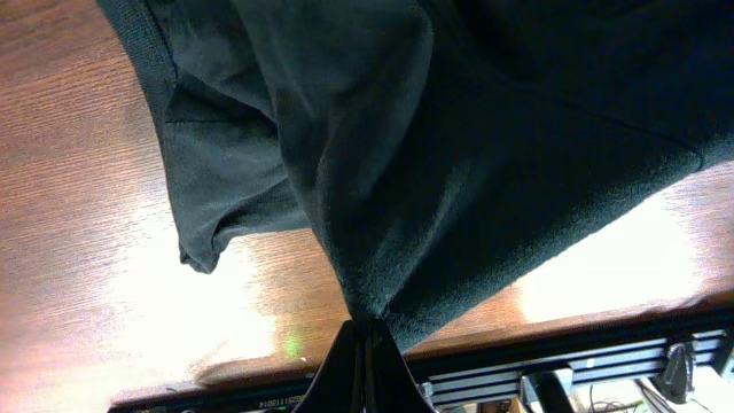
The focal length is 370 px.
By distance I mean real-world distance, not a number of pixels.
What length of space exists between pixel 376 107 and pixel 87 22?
0.158 metres

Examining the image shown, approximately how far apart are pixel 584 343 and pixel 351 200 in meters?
0.291

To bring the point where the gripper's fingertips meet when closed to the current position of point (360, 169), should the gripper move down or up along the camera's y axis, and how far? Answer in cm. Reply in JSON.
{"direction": "up", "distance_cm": 5.0}

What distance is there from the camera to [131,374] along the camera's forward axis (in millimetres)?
364

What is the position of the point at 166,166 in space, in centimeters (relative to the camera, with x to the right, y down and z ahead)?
(-10.7, -2.2, 19.7)

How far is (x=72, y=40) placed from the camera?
19.4cm

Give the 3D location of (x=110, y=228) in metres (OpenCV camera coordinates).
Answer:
(-0.183, 0.015, 0.263)

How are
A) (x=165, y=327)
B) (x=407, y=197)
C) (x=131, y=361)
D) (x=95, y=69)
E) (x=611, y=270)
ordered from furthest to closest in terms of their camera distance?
(x=131, y=361), (x=165, y=327), (x=611, y=270), (x=95, y=69), (x=407, y=197)

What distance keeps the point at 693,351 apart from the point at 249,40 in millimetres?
411

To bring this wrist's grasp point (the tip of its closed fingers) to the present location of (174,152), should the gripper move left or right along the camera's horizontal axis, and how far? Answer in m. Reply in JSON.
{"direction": "left", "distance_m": 0.100}

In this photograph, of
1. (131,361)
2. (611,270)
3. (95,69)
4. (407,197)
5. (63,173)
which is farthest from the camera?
(131,361)

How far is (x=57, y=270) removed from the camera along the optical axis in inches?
11.18

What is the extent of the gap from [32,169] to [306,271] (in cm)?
19.0

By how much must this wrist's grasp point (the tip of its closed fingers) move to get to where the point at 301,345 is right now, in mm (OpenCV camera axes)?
(-61, 94, 247)

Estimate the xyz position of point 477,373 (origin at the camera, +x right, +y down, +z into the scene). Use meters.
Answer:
(0.101, 0.153, 0.343)

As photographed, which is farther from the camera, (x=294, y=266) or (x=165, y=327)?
(x=165, y=327)

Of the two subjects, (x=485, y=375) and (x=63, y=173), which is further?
(x=485, y=375)

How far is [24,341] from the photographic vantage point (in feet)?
1.086

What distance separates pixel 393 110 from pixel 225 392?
0.358 metres

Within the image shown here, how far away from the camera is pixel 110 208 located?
253 mm

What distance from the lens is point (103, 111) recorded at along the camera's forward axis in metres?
0.216

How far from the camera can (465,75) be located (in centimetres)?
18.1

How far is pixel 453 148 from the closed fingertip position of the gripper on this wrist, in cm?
11.0

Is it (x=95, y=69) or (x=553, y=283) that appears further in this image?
(x=553, y=283)

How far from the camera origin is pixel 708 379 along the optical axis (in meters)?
0.346

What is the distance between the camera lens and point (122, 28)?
18.4cm

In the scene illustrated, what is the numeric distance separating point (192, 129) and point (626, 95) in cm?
21.8
